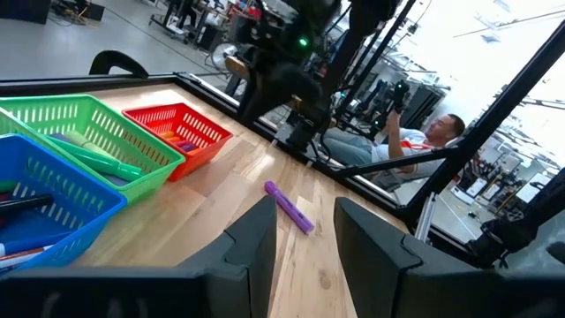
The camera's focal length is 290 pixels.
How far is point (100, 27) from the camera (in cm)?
359.4
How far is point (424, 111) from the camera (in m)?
3.869
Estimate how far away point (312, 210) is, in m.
0.547
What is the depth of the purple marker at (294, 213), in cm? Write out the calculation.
Physical size ~ 11.9 cm
Edge pixels: (265, 182), (310, 231)
Size in the image = sqrt((310 - 265)**2 + (231 - 182)**2) = 67 px
Distance from the camera = focal length * physical size / size in the image = 290 * 11.9 / 67 = 51.5 cm
